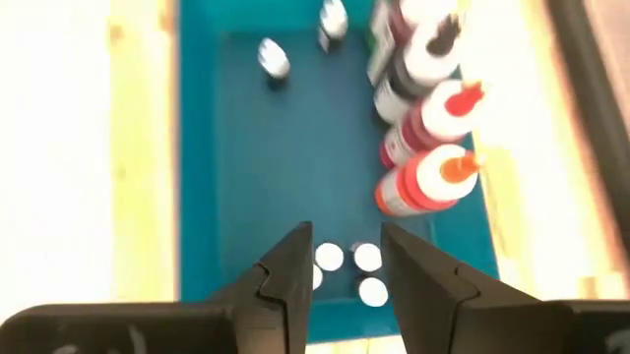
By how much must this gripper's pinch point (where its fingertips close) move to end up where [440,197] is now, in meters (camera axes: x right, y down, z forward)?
(0.054, -0.009, 0.056)

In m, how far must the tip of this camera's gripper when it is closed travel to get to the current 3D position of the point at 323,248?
0.109

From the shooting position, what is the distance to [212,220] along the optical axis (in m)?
0.239

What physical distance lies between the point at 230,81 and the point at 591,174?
12.53 inches

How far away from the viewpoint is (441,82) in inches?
7.17

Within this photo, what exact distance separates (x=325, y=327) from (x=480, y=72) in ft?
0.825

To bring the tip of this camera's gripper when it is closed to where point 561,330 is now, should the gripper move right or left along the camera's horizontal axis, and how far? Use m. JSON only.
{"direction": "right", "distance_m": 0.018}

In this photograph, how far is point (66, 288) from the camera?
0.235 metres

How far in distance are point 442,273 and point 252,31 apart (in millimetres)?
273

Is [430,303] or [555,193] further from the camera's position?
[555,193]

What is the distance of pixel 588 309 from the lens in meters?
0.035

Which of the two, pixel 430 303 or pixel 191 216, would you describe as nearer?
pixel 430 303

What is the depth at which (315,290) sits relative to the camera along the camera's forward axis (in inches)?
9.45

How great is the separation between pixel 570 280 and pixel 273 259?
28.5 cm

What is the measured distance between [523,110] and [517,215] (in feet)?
0.308

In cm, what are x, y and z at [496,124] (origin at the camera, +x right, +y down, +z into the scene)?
(15.7, -4.8, 27.5)

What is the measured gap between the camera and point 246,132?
0.263 meters

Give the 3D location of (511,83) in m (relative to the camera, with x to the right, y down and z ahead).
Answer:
(0.175, -0.086, 0.283)

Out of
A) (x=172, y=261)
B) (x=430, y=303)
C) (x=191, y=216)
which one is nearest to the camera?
(x=430, y=303)

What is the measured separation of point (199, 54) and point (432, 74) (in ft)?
0.556

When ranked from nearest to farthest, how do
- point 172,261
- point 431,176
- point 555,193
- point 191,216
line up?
1. point 431,176
2. point 191,216
3. point 172,261
4. point 555,193

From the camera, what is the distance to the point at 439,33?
0.162 meters

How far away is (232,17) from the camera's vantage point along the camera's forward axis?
267 mm

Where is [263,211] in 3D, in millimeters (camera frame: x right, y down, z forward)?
(-42, 26, 252)

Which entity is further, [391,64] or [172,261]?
[172,261]

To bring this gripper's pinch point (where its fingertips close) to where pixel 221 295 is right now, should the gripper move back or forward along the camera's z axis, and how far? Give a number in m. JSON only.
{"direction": "back", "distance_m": 0.048}

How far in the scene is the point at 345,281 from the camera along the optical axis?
0.795ft
